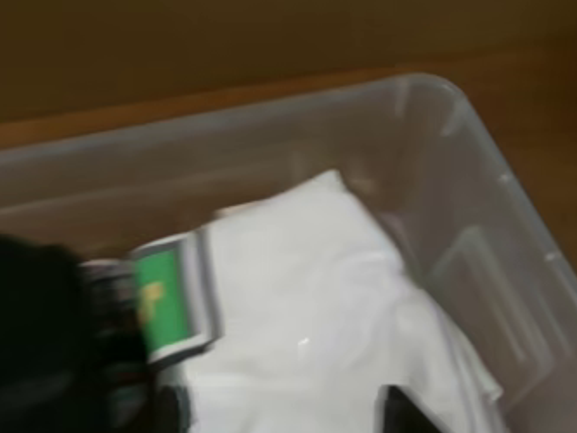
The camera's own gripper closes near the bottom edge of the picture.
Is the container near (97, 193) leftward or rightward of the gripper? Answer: Left
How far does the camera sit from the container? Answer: 34.5 centimeters
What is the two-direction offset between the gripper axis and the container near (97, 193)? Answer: Left 11.5 centimeters, then down 6.8 centimeters
